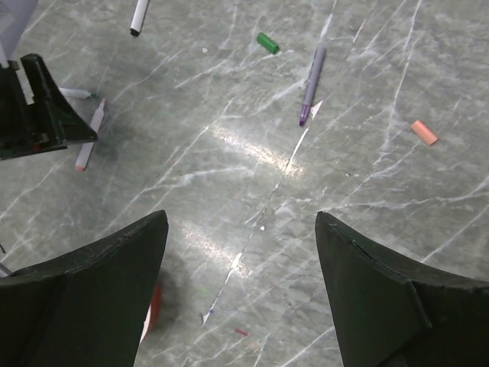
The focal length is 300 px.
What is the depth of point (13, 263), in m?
0.462
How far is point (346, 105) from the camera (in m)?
0.365
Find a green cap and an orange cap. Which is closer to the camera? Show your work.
Green cap: at (267, 42), depth ≈ 38.8 cm
Orange cap: at (424, 132), depth ≈ 33.4 cm
Depths: 33.4 < 38.8
Answer: orange cap
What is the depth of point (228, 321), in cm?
37.4
